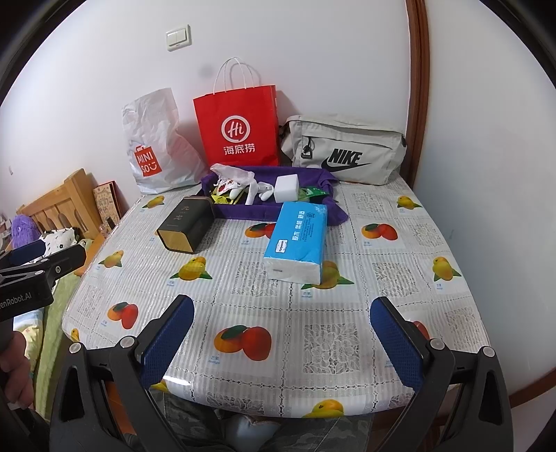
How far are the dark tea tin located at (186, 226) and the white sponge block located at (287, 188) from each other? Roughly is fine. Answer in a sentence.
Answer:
distance from the dark tea tin located at (186, 226) to the white sponge block located at (287, 188) is roughly 23 cm
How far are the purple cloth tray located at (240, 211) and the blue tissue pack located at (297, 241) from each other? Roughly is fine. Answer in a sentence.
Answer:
distance from the purple cloth tray located at (240, 211) to the blue tissue pack located at (297, 241) is roughly 19 cm
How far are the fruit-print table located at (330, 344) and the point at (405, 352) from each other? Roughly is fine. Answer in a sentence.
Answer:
distance from the fruit-print table located at (330, 344) to the point at (405, 352) is roughly 22 cm
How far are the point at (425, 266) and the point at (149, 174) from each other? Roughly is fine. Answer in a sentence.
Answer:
distance from the point at (425, 266) to the point at (149, 174) is roughly 76 cm
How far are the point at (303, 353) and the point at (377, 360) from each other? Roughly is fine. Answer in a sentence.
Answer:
distance from the point at (303, 353) to the point at (377, 360) is roughly 11 cm
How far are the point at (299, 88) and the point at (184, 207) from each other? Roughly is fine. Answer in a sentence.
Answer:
distance from the point at (299, 88) to the point at (184, 207) is roughly 51 cm
